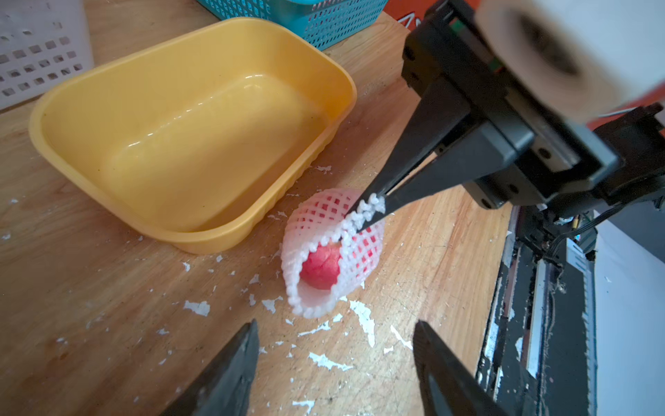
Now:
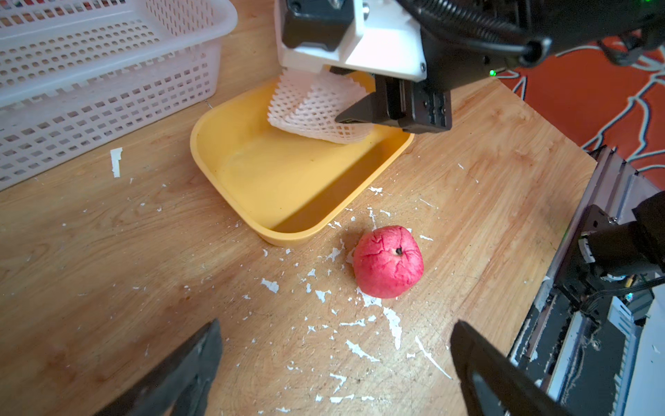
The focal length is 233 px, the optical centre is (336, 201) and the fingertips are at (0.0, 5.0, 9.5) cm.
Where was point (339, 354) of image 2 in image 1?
[301, 373]
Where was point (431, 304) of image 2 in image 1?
[403, 285]
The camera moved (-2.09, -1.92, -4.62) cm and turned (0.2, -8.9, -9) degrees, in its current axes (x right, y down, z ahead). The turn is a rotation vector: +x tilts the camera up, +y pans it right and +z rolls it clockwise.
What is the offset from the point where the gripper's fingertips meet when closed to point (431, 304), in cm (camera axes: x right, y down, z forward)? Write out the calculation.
In image 1: (403, 285)
Lens distortion: small
Corrected for the turn = (403, 285) rotated by (-0.2, 8.9, 9) degrees = (429, 303)
Parallax in x = 429 − 431 = -2 px, too small to triangulate
Estimated depth ≈ 27.1 cm
Right of the camera ≈ 11.1 cm
Down from the camera ≈ 11.3 cm
From the fingertips = (right, down, depth) − fingertips = (11.1, 11.3, 27.1) − (0.0, 5.0, 9.5) = (11.1, 6.3, 17.6) cm
Between the fingers? no
